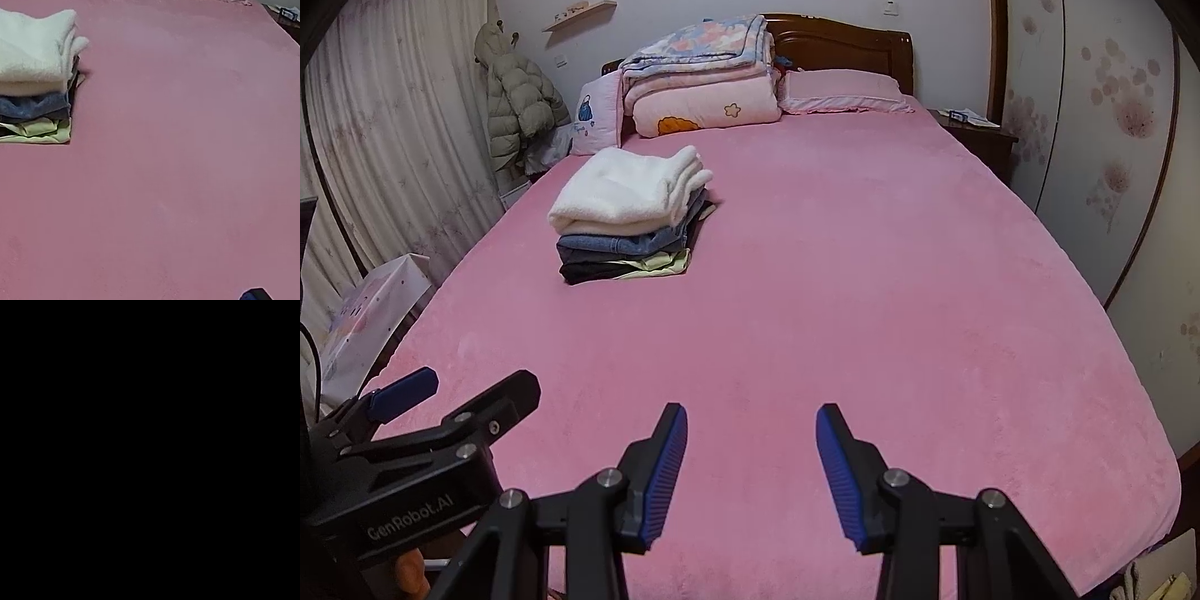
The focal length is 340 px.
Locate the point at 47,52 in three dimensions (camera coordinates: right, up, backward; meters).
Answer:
(-0.165, 0.167, -0.540)

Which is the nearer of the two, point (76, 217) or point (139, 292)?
point (139, 292)

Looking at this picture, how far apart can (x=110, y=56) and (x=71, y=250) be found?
1.925 ft

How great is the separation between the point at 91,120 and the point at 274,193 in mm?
340

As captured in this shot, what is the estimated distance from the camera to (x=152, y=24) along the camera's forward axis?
111.6cm

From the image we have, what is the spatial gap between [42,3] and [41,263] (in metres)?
1.100

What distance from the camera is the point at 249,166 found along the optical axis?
1.892 ft

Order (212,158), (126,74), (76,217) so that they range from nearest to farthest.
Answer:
(76,217)
(212,158)
(126,74)

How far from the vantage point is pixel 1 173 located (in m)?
0.475

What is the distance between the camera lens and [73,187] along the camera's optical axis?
474 millimetres

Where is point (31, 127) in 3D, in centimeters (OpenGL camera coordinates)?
(-19.3, 4.0, -53.9)

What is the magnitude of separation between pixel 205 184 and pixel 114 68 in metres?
0.407

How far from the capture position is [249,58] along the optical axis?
1013 mm

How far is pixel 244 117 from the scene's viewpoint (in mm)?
719

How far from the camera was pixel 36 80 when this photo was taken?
508 mm

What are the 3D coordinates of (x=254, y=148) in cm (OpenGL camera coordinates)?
(19.7, 0.6, -62.5)

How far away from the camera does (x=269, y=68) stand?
987mm

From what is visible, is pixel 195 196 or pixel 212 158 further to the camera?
pixel 212 158

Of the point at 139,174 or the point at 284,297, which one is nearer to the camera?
the point at 284,297

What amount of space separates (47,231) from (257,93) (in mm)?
630

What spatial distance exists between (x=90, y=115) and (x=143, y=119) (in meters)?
0.098

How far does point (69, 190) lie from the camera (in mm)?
469

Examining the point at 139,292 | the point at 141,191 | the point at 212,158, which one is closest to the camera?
the point at 139,292
